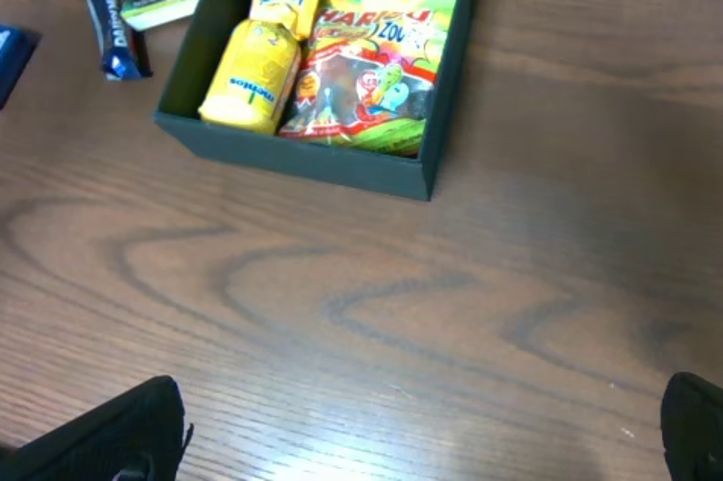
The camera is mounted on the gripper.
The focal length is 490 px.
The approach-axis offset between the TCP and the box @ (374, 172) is 27cm.
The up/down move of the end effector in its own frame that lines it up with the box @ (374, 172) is 4cm down.
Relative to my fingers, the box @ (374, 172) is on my left.
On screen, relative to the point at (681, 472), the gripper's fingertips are higher.
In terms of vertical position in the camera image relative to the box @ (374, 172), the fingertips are further down.
